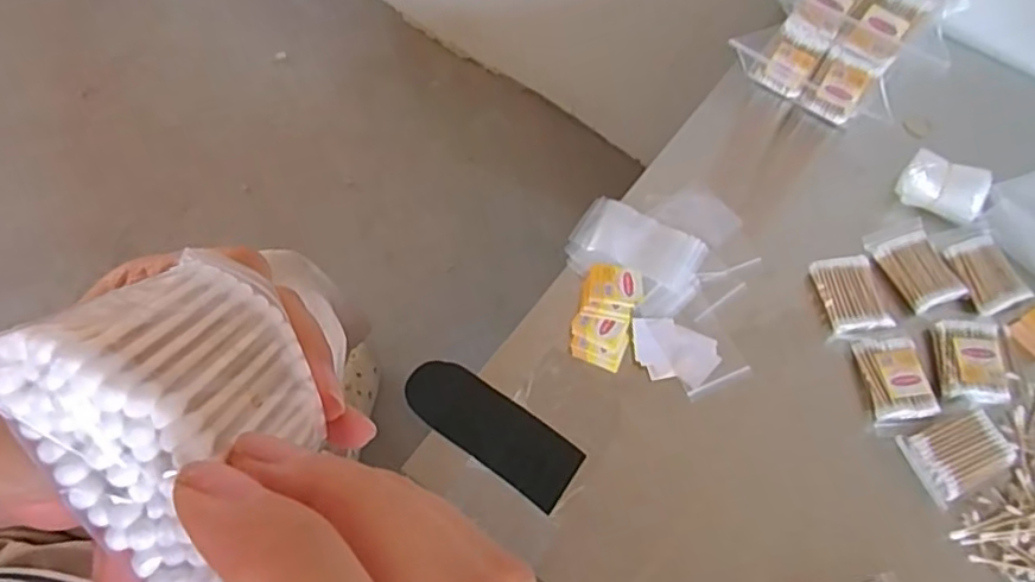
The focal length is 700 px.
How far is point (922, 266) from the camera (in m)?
0.66
